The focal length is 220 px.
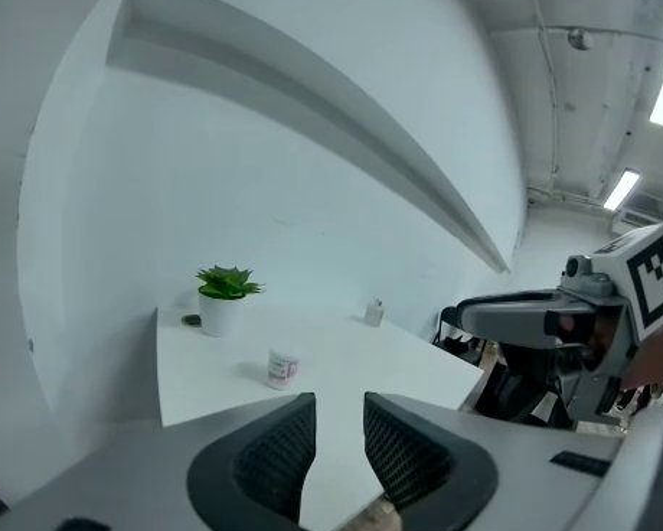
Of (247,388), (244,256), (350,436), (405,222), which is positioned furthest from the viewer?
(405,222)

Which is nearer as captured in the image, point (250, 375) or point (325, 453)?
point (325, 453)

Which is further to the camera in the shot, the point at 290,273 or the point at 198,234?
the point at 290,273

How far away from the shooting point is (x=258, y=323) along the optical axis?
0.577 meters

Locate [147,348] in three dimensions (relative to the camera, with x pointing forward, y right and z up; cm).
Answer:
(48.5, -52.0, -22.2)

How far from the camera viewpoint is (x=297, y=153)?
26.17 inches

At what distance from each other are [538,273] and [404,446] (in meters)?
5.298

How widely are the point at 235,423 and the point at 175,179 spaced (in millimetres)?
602

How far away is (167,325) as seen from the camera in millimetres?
429

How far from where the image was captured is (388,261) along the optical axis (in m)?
1.100

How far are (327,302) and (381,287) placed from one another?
35.5cm

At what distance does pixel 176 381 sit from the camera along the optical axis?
0.283m

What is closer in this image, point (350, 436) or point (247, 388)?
point (350, 436)

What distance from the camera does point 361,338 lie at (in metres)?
0.660

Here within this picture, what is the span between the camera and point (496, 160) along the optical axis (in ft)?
5.054

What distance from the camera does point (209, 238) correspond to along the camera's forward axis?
1.828ft

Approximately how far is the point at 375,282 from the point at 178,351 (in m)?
0.887

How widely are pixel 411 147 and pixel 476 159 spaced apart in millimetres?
758

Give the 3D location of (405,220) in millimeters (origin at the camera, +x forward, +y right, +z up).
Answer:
(1118, 391, 245)

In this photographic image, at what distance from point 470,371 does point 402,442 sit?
70.8cm

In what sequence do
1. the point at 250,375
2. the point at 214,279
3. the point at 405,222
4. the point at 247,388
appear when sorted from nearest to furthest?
the point at 247,388
the point at 250,375
the point at 214,279
the point at 405,222

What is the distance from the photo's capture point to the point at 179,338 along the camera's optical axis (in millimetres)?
400

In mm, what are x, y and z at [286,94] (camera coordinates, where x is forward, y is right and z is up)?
(586, -142, 531)
